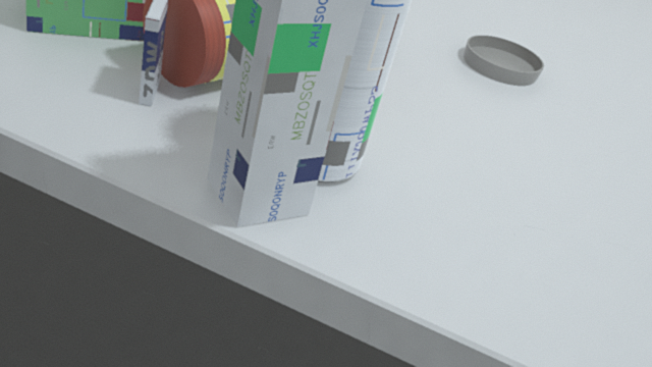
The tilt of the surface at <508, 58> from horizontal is 1°.
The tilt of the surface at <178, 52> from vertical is 0°.
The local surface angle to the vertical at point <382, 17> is 0°.
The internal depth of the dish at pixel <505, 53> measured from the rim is 1 cm.
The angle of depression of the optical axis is 34°.
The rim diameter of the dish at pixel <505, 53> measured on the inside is 6 cm.
